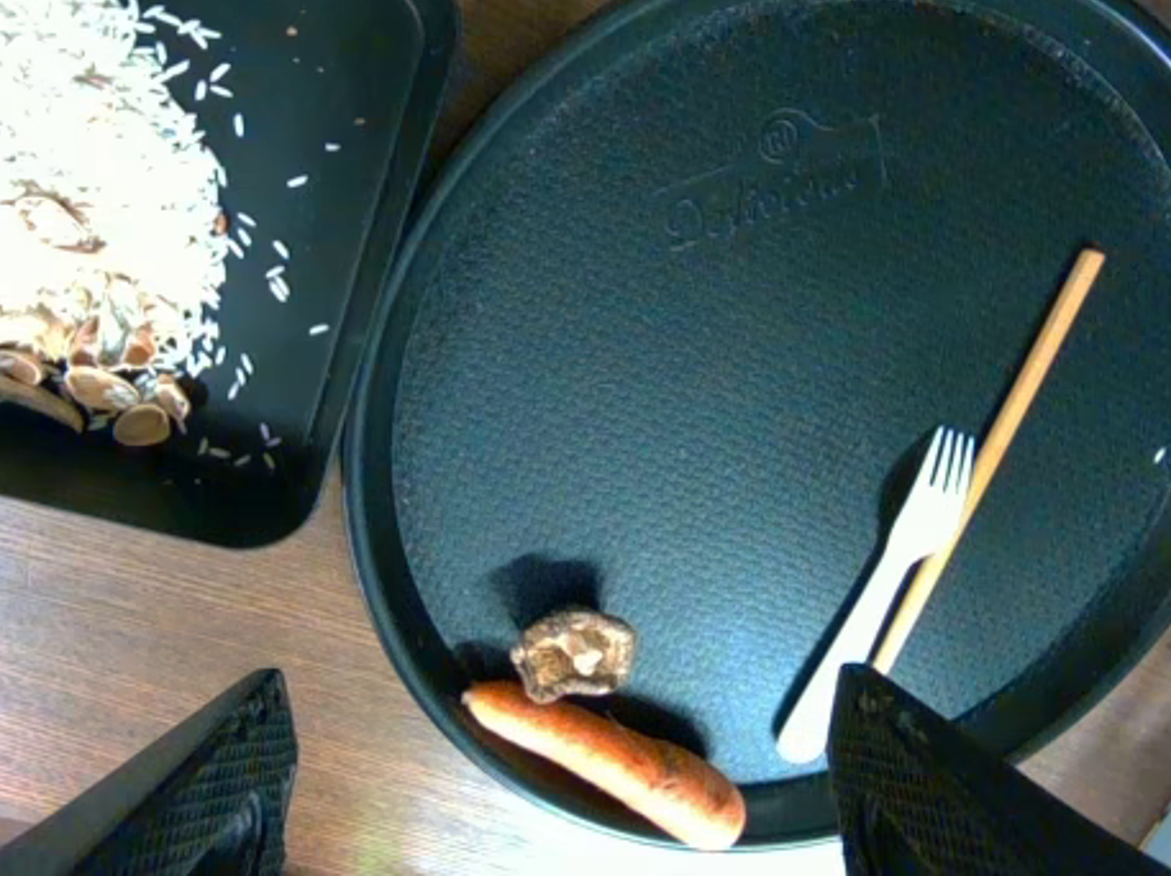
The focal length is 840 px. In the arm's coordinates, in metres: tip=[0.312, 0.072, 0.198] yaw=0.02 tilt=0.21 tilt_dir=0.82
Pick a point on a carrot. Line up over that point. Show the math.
Carrot: pixel (644, 769)
Going straight down, the gripper lands at: (476, 337)
Error right in the picture ≈ 0.062 m
Error up in the picture ≈ -0.173 m
Picture right, in the arm's axes = (cos(yaw), sin(yaw)) = (cos(0.02), sin(0.02)) = (1.000, 0.020)
Picture up, in the arm's axes = (-sin(yaw), cos(yaw)) = (-0.020, 1.000)
Move = error right · picture right + error up · picture up = 0.062 · (1.000, 0.020) + (-0.173) · (-0.020, 1.000) = (0.065, -0.172) m
Target = tip + move = (0.312, 0.072) + (0.065, -0.172) = (0.377, -0.100) m
Length of the move = √(0.065² + (-0.172)²) = 0.184 m
Lined up before moving (within 0.02 m)? 0.184 ≥ 0.02, so no
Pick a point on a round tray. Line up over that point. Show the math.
Round tray: pixel (767, 206)
Going straight down, the gripper lands at: (476, 337)
Error right in the picture ≈ 0.102 m
Error up in the picture ≈ 0.045 m
Picture right, in the arm's axes = (cos(yaw), sin(yaw)) = (cos(0.02), sin(0.02)) = (1.000, 0.020)
Picture up, in the arm's axes = (-sin(yaw), cos(yaw)) = (-0.020, 1.000)
Move = error right · picture right + error up · picture up = 0.102 · (1.000, 0.020) + 0.045 · (-0.020, 1.000) = (0.101, 0.047) m
Target = tip + move = (0.312, 0.072) + (0.101, 0.047) = (0.413, 0.119) m
Length of the move = √(0.101² + 0.047²) = 0.111 m
Lined up before moving (within 0.02 m)? 0.111 ≥ 0.02, so no
